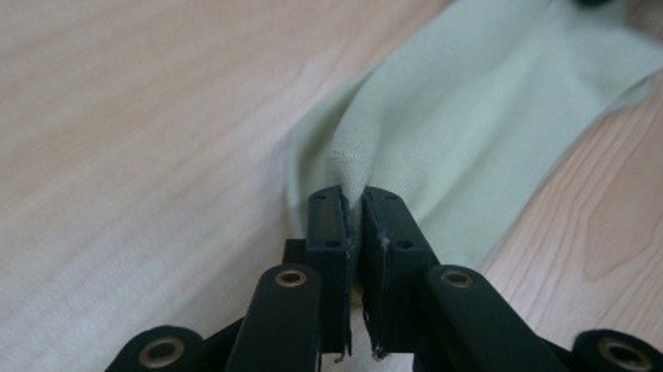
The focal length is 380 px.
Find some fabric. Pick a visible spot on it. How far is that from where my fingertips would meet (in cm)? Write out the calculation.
Where the fingertips would meet: at (351, 229), depth ≈ 11.2 cm
Fabric: at (450, 128), depth ≈ 12.8 cm
Ahead = object depth − fingertip depth = 12.8 − 11.2 = 1.6 cm
Right of the fingertips ≈ 3.6 cm
Down from the fingertips ≈ -3.3 cm
Total distance = √(ahead² + right² + down²) = √(1.6² + 3.6² + (-3.3)²) = 5.1 cm
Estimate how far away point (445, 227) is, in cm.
11.2
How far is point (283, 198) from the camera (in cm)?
12.4
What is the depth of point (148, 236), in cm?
11.8
